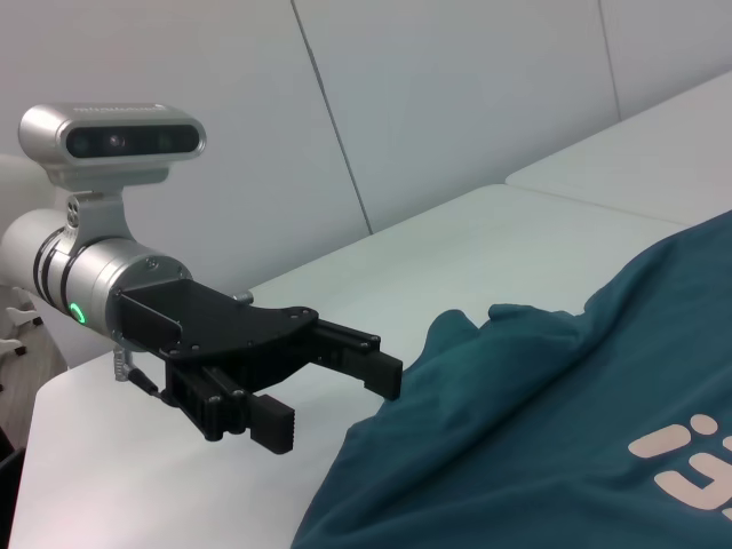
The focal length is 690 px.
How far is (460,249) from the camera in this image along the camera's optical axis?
722mm

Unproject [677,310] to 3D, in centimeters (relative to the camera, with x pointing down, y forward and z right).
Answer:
(2.2, 47.5, 20.8)

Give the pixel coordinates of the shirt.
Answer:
[549,434]

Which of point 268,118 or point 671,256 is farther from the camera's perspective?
point 268,118

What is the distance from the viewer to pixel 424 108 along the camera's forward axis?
2.896 ft

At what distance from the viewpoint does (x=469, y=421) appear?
419mm

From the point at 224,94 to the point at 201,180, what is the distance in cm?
10.3

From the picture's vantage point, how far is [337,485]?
1.368ft

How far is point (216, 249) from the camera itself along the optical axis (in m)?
0.852

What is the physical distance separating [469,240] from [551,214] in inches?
3.50

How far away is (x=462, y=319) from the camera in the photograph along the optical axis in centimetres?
53.8

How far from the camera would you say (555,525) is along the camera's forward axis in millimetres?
341

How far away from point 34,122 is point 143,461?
294 millimetres

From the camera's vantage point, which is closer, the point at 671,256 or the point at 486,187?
the point at 671,256

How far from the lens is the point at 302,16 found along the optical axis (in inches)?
31.39

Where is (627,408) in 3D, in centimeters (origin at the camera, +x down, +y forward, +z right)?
(7.5, 39.8, 14.5)

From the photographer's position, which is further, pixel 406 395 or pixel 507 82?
pixel 507 82

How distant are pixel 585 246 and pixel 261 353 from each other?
1.277ft
